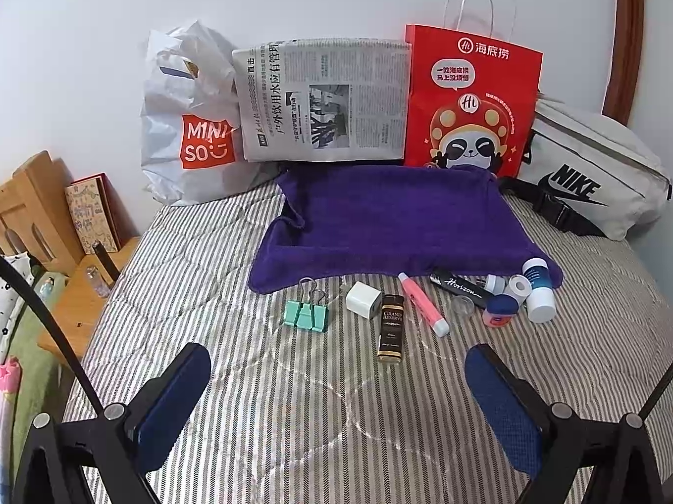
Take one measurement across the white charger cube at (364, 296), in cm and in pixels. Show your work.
Physical size ≈ 3.2 cm
Opposite edges: (357, 314), (370, 286)
Size in pixels = √((370 - 357)² + (314 - 286)²) = 31 px
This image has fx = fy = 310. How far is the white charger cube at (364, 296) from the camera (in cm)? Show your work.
Depth = focal length · physical size / size in pixels = 310 · 3.2 / 31 = 32.0 cm
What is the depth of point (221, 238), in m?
0.414
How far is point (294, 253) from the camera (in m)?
0.337
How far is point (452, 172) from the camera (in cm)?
47.3
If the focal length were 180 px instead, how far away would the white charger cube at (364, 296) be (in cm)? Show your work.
Depth = focal length · physical size / size in pixels = 180 · 3.2 / 31 = 18.6 cm
